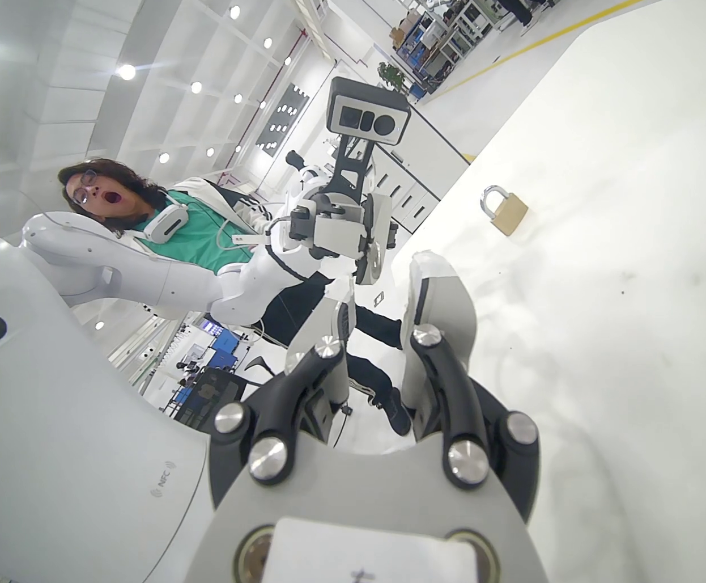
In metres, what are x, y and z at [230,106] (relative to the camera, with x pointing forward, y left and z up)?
(5.061, 2.456, 3.711)

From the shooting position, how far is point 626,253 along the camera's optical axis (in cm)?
20.5

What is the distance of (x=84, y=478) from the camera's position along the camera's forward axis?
0.810 ft

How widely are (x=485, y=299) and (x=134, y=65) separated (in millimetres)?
4837

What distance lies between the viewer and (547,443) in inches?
7.65

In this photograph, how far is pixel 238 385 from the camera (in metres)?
2.397

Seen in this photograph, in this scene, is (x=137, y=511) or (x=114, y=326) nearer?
(x=137, y=511)

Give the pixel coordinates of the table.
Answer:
[617,358]

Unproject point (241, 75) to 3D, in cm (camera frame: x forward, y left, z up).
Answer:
(468.9, 211.4, 408.4)

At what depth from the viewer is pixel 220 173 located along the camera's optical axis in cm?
594.6

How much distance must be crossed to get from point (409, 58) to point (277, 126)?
3.074 meters

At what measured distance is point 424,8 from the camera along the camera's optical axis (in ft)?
14.211

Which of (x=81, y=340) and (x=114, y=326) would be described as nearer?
(x=81, y=340)

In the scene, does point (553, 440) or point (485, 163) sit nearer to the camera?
point (553, 440)

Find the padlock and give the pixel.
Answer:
(504, 208)

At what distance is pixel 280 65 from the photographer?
527.5 cm

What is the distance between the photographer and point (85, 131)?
10.010 ft

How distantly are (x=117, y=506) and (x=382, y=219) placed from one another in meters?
0.387

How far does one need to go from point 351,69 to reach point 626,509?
7.276m
